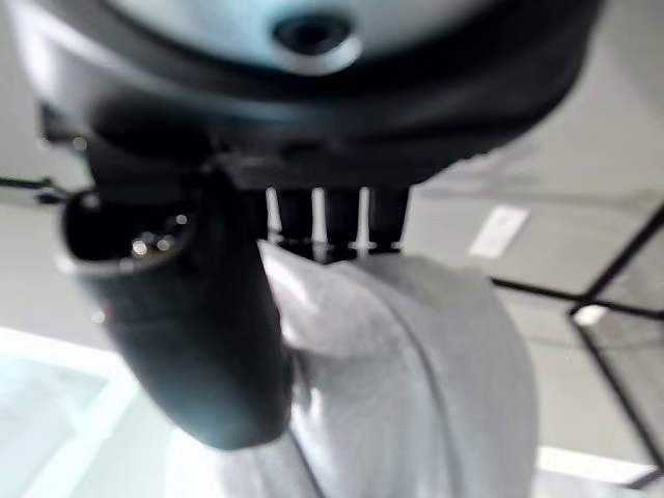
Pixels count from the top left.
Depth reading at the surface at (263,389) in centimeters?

8.6 centimetres

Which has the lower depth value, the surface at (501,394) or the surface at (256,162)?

The surface at (256,162)

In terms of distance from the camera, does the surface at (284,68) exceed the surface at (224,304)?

No

